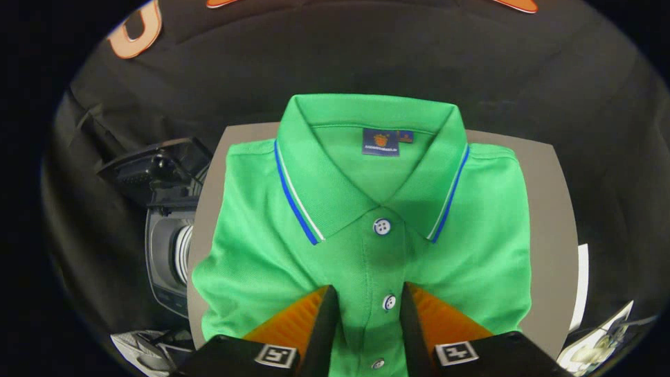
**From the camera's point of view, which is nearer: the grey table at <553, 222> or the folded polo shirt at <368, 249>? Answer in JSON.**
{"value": "folded polo shirt"}

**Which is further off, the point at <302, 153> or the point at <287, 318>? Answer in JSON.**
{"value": "point at <302, 153>"}

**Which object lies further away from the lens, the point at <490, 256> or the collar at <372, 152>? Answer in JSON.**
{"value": "collar at <372, 152>"}

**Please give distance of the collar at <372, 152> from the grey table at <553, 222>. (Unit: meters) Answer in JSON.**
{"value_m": 0.228}

